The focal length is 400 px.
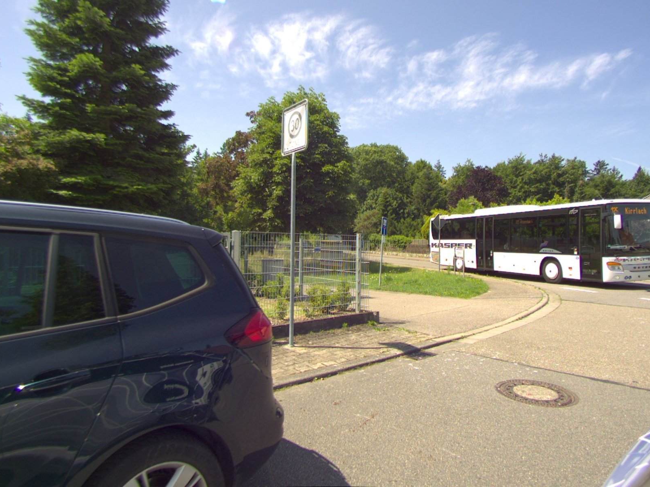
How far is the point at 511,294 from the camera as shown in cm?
1186

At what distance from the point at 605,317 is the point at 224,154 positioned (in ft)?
88.3

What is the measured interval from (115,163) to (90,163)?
65 cm

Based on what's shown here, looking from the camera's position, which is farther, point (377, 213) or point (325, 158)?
point (377, 213)

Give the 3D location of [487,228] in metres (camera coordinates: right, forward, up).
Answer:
(9.49, 23.39, 0.87)

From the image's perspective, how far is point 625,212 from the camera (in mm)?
13958

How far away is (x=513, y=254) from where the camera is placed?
59.2 feet

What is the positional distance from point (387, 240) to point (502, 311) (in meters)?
43.3

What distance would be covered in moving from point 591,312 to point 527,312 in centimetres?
148

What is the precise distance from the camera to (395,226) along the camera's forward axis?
53.8m

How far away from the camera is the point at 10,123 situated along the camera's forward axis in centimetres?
796

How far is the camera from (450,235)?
933 inches

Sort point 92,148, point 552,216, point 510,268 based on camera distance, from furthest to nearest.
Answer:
point 510,268 → point 552,216 → point 92,148

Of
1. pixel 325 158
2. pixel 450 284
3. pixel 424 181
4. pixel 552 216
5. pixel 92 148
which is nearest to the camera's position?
pixel 92 148

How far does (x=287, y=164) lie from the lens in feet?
63.2

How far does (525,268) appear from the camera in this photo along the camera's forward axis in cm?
1733

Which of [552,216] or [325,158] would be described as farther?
[325,158]

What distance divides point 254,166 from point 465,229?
13168 mm

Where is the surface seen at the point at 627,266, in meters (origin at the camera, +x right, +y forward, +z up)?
(10.22, 13.53, -0.76)

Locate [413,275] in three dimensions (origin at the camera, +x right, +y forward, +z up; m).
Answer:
(3.88, 17.59, -1.33)

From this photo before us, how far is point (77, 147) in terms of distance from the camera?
989cm

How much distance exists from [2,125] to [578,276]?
686 inches

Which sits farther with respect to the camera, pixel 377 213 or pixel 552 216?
pixel 377 213
